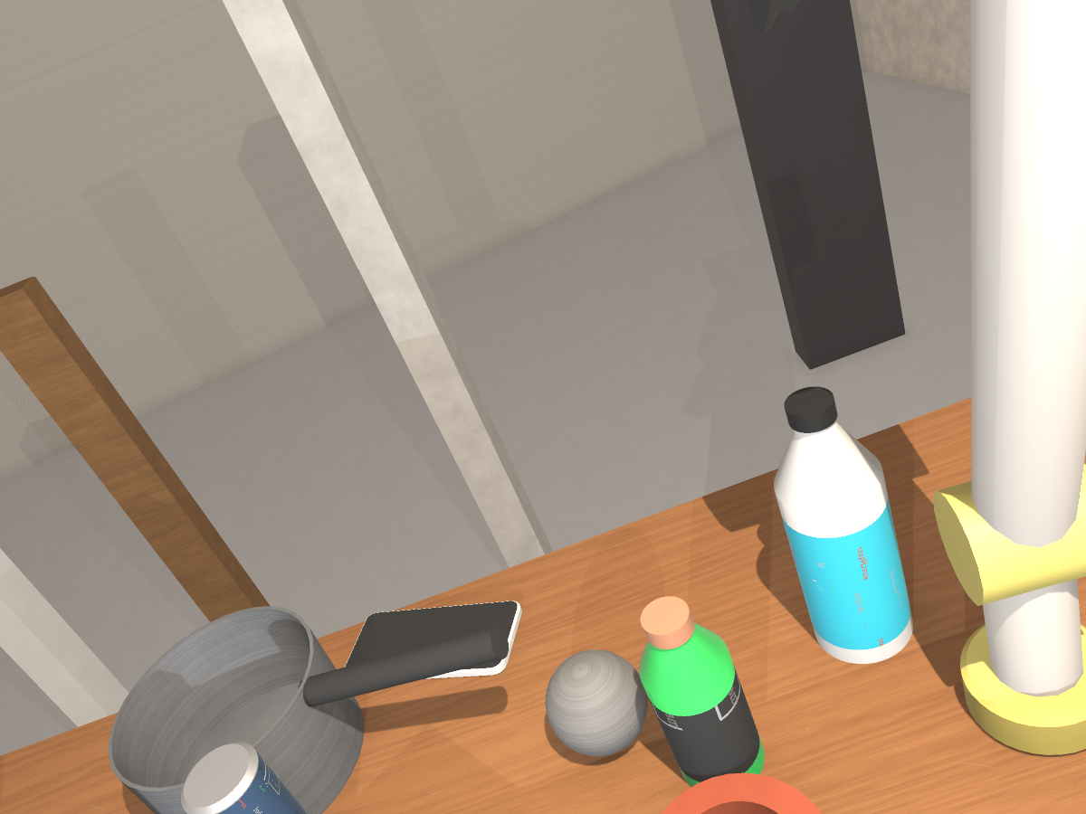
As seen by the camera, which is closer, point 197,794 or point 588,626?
point 197,794

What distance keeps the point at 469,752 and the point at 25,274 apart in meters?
3.399

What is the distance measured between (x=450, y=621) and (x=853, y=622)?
13.77 inches

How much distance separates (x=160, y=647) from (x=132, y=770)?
1981mm

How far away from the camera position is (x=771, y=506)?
2.709 feet

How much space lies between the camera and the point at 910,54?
12.550 ft

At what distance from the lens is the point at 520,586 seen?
2.801 ft

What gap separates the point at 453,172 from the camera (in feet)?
12.480

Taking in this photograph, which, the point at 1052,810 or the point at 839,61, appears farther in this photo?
the point at 839,61

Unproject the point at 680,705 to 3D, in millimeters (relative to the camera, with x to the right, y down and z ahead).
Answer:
(82, 179, 574)

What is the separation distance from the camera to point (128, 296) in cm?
363.4

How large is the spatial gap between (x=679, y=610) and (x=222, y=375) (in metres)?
3.595

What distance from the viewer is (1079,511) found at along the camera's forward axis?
0.492 m

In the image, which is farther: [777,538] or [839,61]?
[839,61]

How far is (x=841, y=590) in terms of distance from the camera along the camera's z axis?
63.0 cm

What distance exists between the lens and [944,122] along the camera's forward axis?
348.2 cm

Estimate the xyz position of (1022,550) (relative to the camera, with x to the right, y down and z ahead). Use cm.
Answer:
(24.8, 7.4, 49.6)
